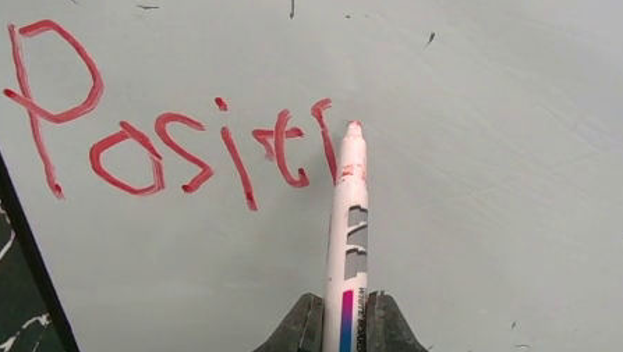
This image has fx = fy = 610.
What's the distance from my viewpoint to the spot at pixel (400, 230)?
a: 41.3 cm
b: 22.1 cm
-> b: 22.1 cm
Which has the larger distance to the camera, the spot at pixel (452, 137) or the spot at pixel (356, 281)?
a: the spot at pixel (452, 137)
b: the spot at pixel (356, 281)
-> a: the spot at pixel (452, 137)
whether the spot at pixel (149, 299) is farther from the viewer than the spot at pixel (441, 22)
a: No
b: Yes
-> b: Yes
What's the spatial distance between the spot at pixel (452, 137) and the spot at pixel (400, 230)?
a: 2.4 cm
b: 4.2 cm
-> b: 4.2 cm
